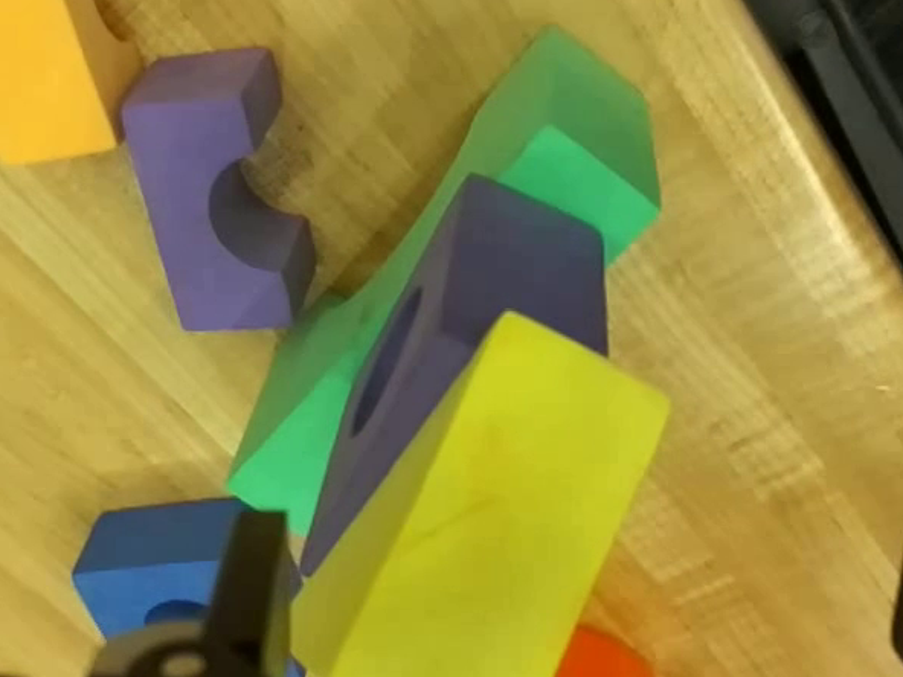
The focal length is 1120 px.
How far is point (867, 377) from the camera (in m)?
0.377
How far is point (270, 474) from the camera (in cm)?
33.7
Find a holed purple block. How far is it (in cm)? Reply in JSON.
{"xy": [513, 261], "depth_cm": 24.2}
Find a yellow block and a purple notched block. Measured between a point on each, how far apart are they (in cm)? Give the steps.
Yellow block: at (438, 607), depth ≈ 19.5 cm
Purple notched block: at (200, 109), depth ≈ 31.0 cm
Gap in the image plane ≈ 13.4 cm
Depth gap = 31.0 − 19.5 = 11.5 cm
Straight-line distance = √(gap in the image plane² + depth gap²) = √(13.4² + 11.5²) = 17.7 cm
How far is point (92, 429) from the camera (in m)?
0.438
